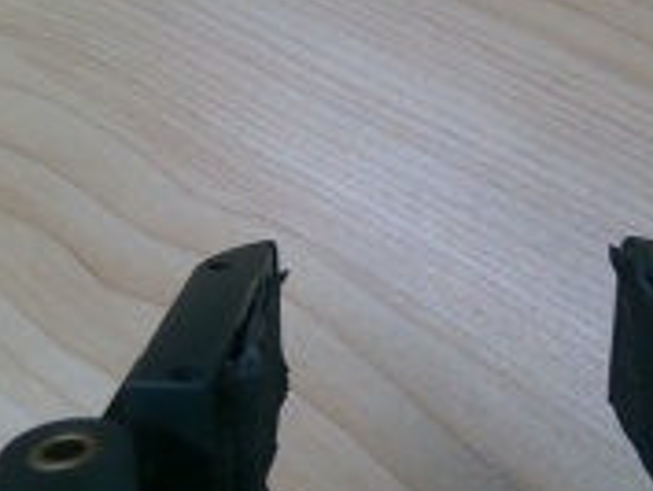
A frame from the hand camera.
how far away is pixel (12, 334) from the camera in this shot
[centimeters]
~17.6 centimetres
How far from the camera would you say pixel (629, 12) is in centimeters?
~18.6 centimetres
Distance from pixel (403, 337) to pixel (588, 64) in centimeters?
~7.8 centimetres
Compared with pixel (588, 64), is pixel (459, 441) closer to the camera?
yes
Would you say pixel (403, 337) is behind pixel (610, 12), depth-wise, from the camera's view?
no
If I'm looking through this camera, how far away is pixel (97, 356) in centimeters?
~16.9 centimetres
